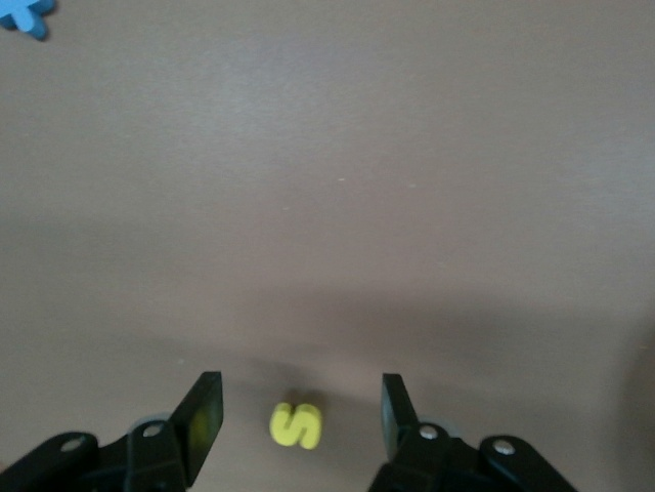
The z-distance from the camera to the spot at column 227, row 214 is 7.8 in.
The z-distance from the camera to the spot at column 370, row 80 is 7.4 in.
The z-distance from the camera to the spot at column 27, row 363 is 8.4 in.
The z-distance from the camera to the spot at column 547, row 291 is 7.5 in.
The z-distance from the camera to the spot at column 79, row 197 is 8.0 in.
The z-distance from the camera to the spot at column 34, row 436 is 8.5 in.
